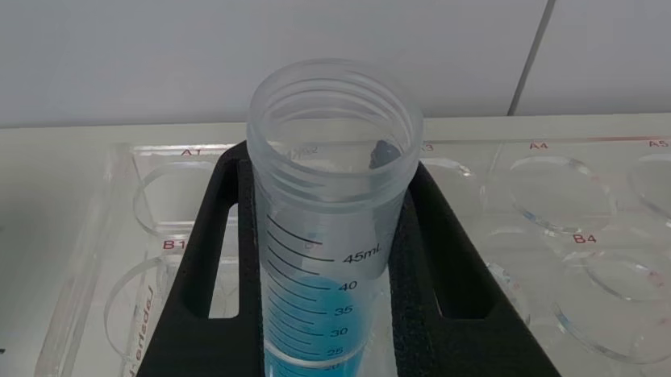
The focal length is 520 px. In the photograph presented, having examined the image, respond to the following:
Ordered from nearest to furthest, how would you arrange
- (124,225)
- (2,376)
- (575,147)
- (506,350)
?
1. (506,350)
2. (2,376)
3. (124,225)
4. (575,147)

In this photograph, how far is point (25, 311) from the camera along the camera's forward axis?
213 millimetres

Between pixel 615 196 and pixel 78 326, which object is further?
pixel 615 196

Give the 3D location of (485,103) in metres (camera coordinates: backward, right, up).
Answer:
(-0.305, 0.084, 0.048)

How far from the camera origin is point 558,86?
30.2 cm

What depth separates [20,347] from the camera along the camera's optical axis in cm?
20.2

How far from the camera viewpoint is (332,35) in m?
0.260

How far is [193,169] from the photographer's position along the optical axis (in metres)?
0.262

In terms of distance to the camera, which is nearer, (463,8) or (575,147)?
(463,8)

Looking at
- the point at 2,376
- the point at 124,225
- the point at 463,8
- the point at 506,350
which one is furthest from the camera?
the point at 463,8

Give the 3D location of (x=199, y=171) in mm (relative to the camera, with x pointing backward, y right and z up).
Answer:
(-261, -70, 9)

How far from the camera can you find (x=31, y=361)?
19.8 centimetres

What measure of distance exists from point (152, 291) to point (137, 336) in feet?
0.063

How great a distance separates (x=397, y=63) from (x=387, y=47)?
0.011m

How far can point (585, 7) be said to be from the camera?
0.874 ft

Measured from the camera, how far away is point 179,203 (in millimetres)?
248

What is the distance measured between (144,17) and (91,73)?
47 mm

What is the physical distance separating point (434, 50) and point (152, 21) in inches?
5.63

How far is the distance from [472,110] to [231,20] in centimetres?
14.6

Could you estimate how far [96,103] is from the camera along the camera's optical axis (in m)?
0.274

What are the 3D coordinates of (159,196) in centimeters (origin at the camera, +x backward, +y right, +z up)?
(-25.0, -8.8, -0.4)

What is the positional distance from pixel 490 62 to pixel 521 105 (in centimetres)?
3.9
